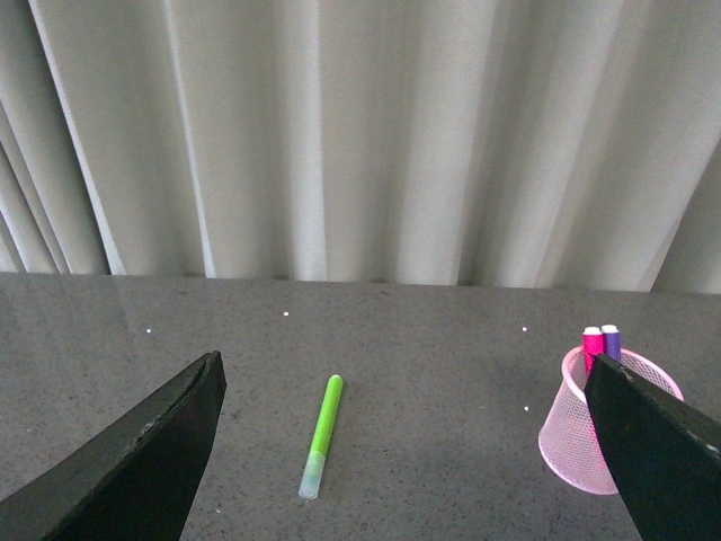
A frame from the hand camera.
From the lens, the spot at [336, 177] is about 0.567 m away.
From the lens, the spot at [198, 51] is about 0.484 m away.
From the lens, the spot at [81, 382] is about 0.472 m away.
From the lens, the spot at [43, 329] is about 0.544 m away.
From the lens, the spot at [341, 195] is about 0.584 m away.
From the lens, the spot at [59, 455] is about 0.395 m away.
